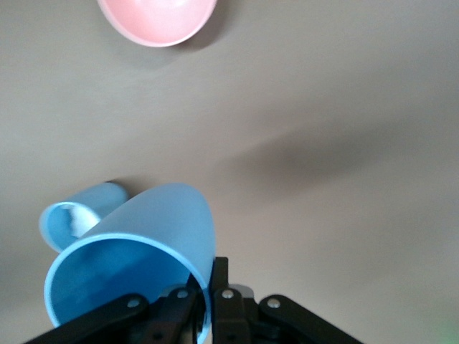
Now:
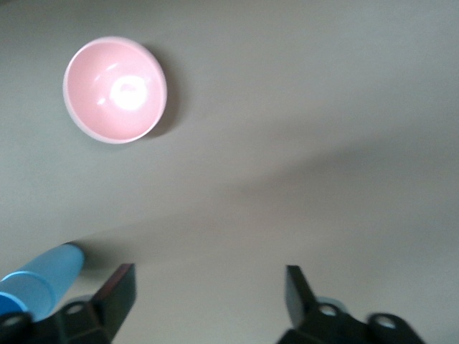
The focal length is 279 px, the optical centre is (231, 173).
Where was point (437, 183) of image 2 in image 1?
out of view
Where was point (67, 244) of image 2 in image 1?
[109, 182]
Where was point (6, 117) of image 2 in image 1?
[27, 34]
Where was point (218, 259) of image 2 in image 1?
[273, 194]
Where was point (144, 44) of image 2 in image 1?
out of view
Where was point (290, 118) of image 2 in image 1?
[362, 14]
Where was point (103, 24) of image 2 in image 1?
out of view
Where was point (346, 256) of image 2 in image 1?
[423, 188]
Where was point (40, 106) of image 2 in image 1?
[63, 18]
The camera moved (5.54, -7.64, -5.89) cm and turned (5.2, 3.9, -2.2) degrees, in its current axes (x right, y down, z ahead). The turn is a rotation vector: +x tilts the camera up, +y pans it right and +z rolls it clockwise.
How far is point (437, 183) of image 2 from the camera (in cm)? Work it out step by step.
Match in image 1: out of view, so can't triangulate
Depth by eye ~ 45.6 cm
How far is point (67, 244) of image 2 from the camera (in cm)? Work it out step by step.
Match in image 1: (109, 182)
Lens distortion: small
With the camera's turn undone = (109, 182) rotated by (-5.2, -3.9, 2.2) degrees = (84, 203)
Shift in y = 203 - 244 = -41 px
Pixels from centre = 203 - 173 = 30 px
Depth = (focal length * move down - pixels from centre * move ahead) / shift = (279 * (-7.64) - 30 * (-5.89)) / (-41) = (-2131.56 - (-176.7)) / (-41) = -1954.86 / (-41) = 47.7 cm
